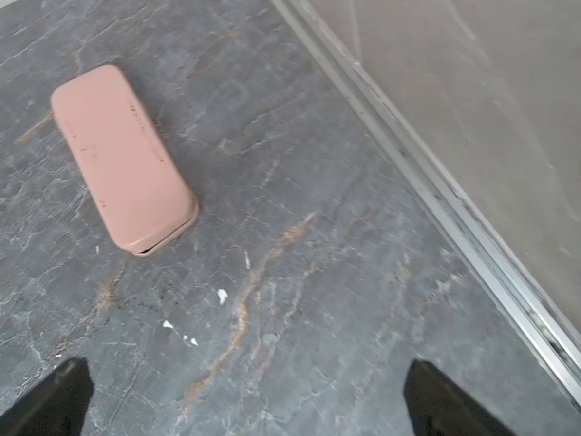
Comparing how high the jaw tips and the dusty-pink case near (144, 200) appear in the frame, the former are lower.
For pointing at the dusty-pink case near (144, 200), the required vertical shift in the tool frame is down.
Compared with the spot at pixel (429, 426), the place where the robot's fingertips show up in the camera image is higher.
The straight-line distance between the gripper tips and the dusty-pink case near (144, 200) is 0.196 meters.
